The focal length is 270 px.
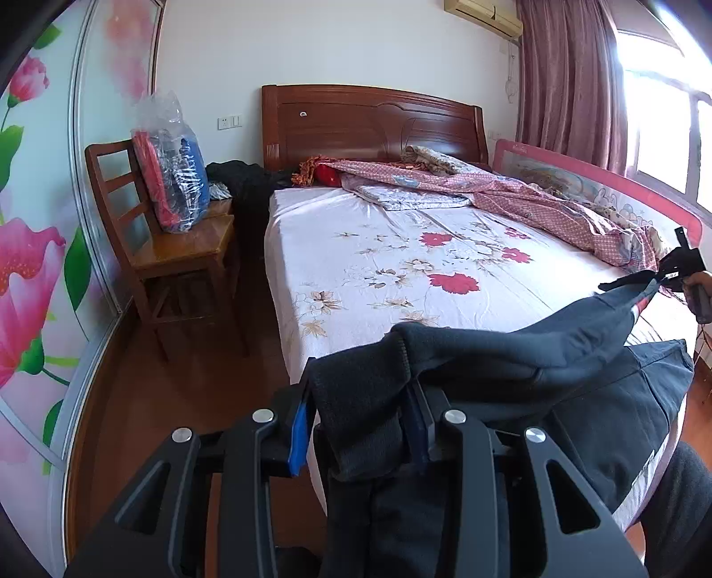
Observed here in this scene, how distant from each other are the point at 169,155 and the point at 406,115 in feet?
5.275

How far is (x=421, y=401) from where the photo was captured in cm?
9.1

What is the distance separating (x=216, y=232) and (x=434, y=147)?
1.716m

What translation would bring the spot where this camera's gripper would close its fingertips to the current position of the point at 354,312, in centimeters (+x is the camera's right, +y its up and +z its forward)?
(-0.2, 1.5, 29.4)

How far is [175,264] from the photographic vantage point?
710 mm

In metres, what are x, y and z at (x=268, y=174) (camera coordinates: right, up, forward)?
(-0.461, 0.658, 1.282)

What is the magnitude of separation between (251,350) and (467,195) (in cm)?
113.8

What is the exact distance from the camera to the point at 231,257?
3.357ft

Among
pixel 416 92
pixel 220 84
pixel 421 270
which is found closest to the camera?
pixel 421 270

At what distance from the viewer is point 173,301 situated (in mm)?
1037

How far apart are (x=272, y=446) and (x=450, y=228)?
848 millimetres

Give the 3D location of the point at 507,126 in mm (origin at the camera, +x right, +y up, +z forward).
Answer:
(1452, 1654, 1946)

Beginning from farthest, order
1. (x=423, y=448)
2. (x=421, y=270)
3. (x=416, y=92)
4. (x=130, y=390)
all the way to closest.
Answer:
(x=416, y=92) > (x=130, y=390) > (x=421, y=270) > (x=423, y=448)

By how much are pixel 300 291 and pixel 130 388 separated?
939 mm

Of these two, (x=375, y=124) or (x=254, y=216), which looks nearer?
(x=254, y=216)

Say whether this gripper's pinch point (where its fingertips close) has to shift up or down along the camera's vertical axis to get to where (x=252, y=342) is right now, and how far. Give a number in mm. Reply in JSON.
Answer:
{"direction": "down", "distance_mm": 141}

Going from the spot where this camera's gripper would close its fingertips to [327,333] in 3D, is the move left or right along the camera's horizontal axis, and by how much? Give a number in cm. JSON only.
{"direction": "left", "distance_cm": 4.0}

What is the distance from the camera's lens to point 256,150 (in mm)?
1536

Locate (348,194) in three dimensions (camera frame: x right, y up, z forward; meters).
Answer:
(-0.031, 0.450, 1.113)

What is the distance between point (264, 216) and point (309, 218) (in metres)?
0.551

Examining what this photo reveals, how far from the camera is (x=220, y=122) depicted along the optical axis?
4.445ft

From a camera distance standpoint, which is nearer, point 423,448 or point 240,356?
point 423,448

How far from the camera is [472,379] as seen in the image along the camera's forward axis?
0.435 feet

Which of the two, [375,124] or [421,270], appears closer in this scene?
[421,270]

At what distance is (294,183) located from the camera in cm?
124.3

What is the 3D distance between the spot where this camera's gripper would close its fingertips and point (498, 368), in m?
0.077

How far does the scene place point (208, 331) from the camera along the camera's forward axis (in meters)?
1.090
